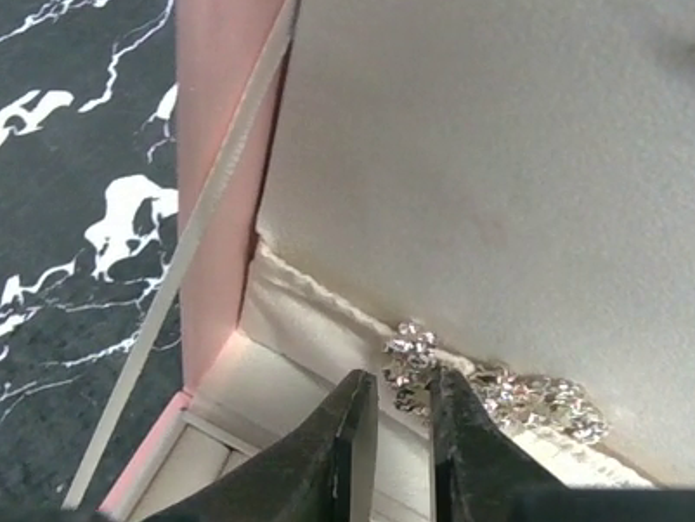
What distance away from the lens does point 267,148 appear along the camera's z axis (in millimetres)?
122

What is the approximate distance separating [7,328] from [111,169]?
0.214 feet

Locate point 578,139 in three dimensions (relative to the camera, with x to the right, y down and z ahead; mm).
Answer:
(28, -14, 88)

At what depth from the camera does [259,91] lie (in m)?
0.102

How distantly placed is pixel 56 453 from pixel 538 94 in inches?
8.63

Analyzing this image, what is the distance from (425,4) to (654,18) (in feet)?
0.084

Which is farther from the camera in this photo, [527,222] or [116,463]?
[116,463]

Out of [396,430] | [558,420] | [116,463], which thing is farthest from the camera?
[116,463]

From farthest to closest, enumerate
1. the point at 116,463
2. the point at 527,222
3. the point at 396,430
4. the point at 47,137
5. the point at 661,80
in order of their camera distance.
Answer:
1. the point at 47,137
2. the point at 116,463
3. the point at 396,430
4. the point at 527,222
5. the point at 661,80

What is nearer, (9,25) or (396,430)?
(396,430)

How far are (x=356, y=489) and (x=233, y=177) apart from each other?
0.166ft

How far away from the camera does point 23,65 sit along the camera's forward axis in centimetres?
29.0

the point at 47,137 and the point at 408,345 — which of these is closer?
the point at 408,345

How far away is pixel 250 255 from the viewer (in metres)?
0.156

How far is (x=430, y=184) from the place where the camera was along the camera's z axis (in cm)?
10.8

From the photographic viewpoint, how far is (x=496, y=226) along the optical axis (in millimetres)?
109

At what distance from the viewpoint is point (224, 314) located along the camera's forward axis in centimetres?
16.9

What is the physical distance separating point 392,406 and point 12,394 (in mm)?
152

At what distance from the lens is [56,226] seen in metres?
0.274

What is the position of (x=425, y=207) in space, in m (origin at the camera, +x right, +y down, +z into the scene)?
(0.012, -0.008, 0.113)

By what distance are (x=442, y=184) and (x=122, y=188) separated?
7.76 inches

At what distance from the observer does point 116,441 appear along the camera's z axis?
25.5 cm

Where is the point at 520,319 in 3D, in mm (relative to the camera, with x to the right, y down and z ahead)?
(29, 10, 124)
